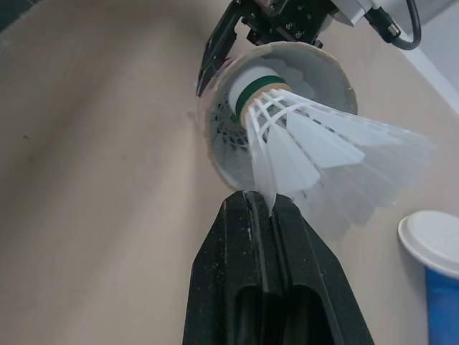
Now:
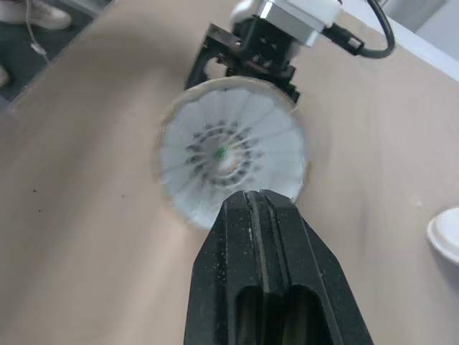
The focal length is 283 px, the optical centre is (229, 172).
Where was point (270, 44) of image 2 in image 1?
[306, 13]
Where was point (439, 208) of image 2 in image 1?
[410, 210]
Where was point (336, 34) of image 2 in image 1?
[380, 17]
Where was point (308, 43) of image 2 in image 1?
[353, 20]
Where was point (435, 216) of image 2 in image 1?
[407, 215]
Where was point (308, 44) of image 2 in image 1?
[352, 22]
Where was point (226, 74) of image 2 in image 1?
[249, 37]
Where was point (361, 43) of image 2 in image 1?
[398, 31]
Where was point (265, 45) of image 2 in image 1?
[299, 14]
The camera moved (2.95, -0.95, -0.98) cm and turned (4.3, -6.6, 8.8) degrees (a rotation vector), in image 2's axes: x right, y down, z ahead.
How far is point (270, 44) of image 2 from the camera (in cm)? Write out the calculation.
In image 1: (306, 13)
Lens distortion: small
Without the rotation = (306, 13) rotated by (-4.3, 6.6, -8.8) degrees = (314, 23)
Disparity in x = 314 - 270 = 44 px
Pixels from centre = 314 - 229 = 85 px
Depth = (focal length × move right - pixels from centre × move ahead) / disparity = (283 × 2.95 - 85 × (-0.98)) / 44 = (834.85 - (-83.3)) / 44 = 918.15 / 44 = 20.9 cm
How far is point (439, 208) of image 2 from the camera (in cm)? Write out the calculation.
In image 1: (410, 210)
Lens distortion: small
Without the rotation = (410, 210) rotated by (-4.3, 6.6, -8.8) degrees = (468, 202)
Disparity in x = 468 - 439 = 29 px
Pixels from centre = 468 - 229 = 239 px
Depth = (focal length × move right - pixels from centre × move ahead) / disparity = (283 × 2.95 - 239 × (-0.98)) / 29 = (834.85 - (-234.22)) / 29 = 1069.07 / 29 = 36.9 cm
